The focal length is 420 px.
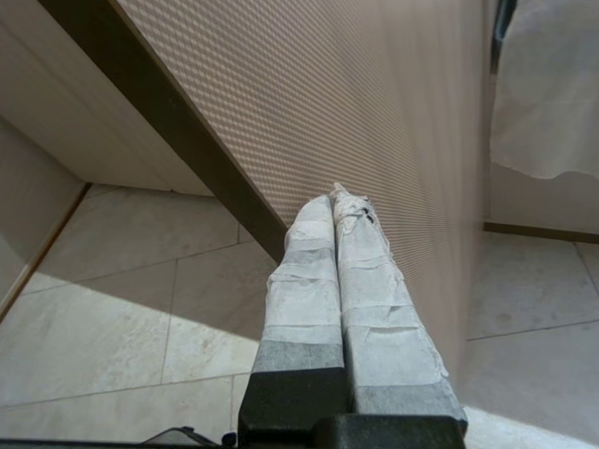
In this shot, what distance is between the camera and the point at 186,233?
1199mm

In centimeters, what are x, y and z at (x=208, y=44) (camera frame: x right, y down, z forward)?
(-2.5, -4.9, 11.2)

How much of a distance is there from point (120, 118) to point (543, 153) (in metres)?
0.853

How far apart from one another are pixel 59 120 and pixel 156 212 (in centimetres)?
36.6

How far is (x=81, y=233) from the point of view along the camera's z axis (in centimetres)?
136.7

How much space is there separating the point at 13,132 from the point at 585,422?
158.1cm

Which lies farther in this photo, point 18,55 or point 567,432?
point 18,55

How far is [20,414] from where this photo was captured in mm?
1065

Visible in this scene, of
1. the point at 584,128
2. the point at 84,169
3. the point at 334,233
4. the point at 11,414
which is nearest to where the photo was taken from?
the point at 334,233

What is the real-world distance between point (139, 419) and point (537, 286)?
89.7 cm

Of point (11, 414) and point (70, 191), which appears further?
point (70, 191)

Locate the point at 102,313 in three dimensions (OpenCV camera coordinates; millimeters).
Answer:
(-552, 248, 1147)

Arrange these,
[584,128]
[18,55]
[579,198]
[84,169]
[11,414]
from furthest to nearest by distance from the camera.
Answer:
[84,169] → [11,414] → [18,55] → [579,198] → [584,128]

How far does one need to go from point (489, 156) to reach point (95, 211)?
49.17 inches

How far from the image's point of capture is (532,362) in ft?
2.381

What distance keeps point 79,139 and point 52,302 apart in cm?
50.6

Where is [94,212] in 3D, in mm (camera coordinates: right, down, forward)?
(-698, -40, 1402)

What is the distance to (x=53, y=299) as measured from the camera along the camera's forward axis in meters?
1.249

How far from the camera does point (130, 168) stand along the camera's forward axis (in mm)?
1184

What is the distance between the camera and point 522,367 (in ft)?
2.386

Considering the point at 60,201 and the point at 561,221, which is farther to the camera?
the point at 60,201

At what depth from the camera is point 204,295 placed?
105.7cm

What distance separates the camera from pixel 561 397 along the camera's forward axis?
68.4cm
